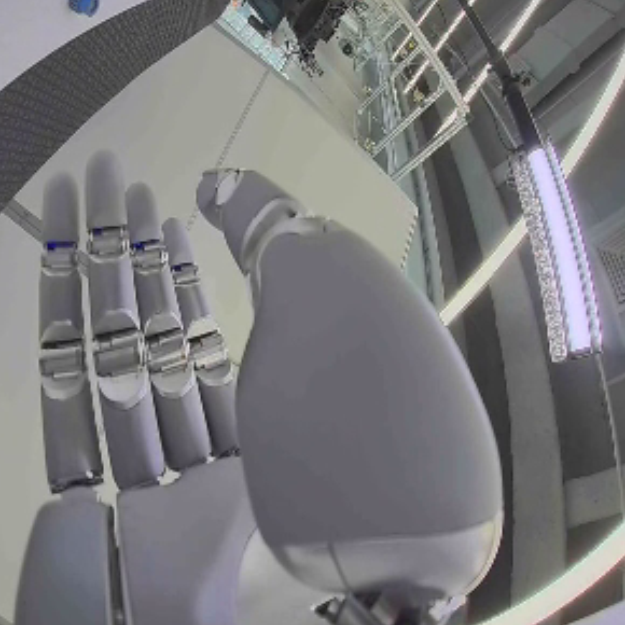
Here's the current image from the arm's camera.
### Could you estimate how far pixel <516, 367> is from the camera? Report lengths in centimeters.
190.3cm, roughly.

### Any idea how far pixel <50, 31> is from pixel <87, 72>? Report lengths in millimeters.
Roughly 107mm in a straight line.

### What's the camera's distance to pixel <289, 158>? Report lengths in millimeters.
Depth: 1261mm.

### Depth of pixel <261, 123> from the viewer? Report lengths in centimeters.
That's 117.3cm.

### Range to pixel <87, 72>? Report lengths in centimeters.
The depth is 21.5cm.

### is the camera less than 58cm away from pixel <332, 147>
nope

